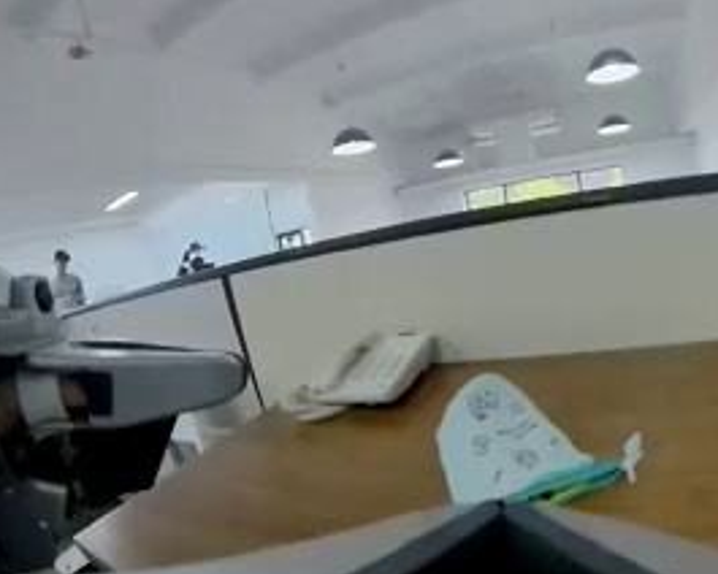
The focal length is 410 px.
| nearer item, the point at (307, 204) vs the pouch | The pouch |
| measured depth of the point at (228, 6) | 3.7 m |
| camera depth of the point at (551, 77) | 4.5 m |
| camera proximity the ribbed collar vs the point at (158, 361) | Not in the image |
